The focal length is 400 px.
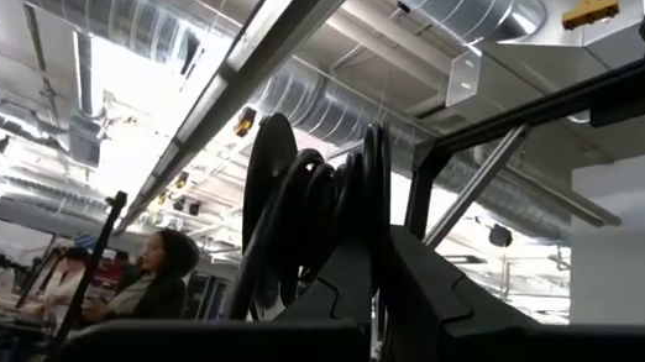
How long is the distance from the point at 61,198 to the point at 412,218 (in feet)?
18.45

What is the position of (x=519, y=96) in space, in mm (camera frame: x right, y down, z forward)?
(1004, -428, 1983)

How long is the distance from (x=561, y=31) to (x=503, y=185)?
1964 millimetres

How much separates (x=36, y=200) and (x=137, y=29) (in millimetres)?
3710

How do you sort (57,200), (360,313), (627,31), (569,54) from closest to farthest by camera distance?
(360,313) → (627,31) → (569,54) → (57,200)

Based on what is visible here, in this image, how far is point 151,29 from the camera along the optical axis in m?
2.51

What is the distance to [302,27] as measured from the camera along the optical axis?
143.8cm

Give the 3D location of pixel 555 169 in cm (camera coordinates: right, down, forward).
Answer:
(205.6, -9.8, 342.7)

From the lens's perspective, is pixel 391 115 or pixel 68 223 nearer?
pixel 391 115

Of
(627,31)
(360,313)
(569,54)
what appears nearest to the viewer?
(360,313)

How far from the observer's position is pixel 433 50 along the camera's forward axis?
2523mm

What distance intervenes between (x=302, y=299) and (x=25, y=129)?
5761mm

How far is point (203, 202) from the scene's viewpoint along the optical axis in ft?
18.35

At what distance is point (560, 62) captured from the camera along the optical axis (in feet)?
5.45

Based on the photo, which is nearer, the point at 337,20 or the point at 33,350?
the point at 337,20

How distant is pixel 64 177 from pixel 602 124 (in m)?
5.99

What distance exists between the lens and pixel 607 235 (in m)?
3.00

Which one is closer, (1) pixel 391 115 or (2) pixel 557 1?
(2) pixel 557 1

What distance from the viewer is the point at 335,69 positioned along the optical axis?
3046 millimetres

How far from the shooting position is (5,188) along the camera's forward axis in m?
4.97

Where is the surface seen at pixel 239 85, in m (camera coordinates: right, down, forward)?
(-0.414, -0.475, 2.008)

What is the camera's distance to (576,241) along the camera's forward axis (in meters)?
3.25

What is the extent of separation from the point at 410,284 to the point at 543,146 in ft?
11.90
